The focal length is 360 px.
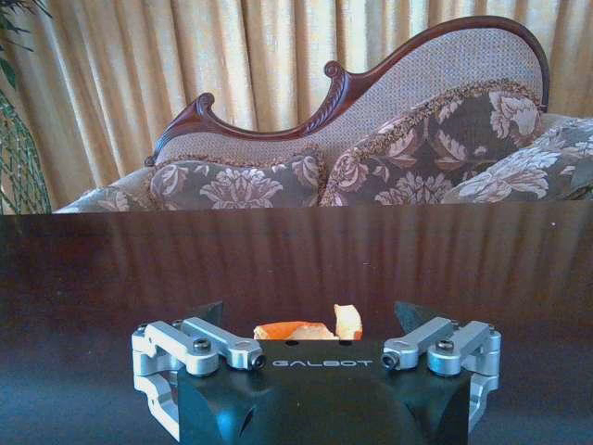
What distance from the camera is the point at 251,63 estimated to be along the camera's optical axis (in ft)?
6.515

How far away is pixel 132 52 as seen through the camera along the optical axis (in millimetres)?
2053

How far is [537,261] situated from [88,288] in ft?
1.248

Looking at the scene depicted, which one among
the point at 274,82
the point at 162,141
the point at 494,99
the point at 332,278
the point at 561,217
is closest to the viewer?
the point at 332,278

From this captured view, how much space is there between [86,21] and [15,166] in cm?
92.9

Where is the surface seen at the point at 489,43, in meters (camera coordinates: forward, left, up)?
(1.314, -0.720, 0.665)

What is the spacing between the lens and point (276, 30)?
6.274 ft

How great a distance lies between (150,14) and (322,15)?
94.0cm

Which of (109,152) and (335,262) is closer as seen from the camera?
(335,262)

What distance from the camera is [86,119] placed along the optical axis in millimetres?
2224

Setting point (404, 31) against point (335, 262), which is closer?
point (335, 262)

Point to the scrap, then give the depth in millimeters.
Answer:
[298, 328], 215 millimeters

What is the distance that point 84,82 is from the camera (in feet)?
7.100

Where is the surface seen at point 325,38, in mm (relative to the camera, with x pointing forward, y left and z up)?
(1871, -171, 967)

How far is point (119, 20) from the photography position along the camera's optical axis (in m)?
1.990

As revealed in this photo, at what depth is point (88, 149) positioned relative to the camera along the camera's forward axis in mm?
2289

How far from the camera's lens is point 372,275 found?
0.960 ft

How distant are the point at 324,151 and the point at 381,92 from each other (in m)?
0.321
